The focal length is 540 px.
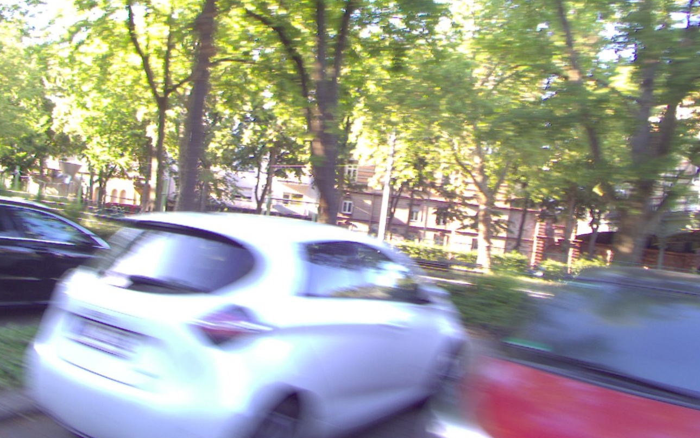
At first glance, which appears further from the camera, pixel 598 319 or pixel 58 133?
pixel 58 133

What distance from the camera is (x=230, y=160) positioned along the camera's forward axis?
5202 cm

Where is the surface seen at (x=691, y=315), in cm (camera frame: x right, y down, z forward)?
(174, 48, 275)

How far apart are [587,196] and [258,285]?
42.6 m

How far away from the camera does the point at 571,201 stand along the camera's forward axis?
4164 centimetres

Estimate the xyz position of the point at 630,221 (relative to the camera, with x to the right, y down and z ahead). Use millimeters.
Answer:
(6920, 78, 13426)

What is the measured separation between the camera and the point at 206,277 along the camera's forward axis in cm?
275

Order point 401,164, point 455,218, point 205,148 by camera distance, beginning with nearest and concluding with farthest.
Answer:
point 205,148
point 401,164
point 455,218

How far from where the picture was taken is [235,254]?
2.92 m

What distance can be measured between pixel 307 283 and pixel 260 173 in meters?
58.9

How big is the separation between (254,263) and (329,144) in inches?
370

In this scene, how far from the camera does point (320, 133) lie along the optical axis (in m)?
11.7

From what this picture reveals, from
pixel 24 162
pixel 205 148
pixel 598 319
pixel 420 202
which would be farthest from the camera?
pixel 420 202

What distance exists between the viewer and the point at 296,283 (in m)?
3.06

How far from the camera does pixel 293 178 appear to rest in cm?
5872

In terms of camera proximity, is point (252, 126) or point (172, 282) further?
point (252, 126)

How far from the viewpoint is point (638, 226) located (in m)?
13.4

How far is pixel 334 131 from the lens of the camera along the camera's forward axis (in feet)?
39.5

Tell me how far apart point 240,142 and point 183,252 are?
50056 mm

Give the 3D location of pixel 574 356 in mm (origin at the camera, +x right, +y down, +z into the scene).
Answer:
(1258, 744, 2998)

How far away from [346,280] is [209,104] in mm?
3623

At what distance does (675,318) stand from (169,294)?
101 inches

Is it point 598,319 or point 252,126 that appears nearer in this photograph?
point 598,319
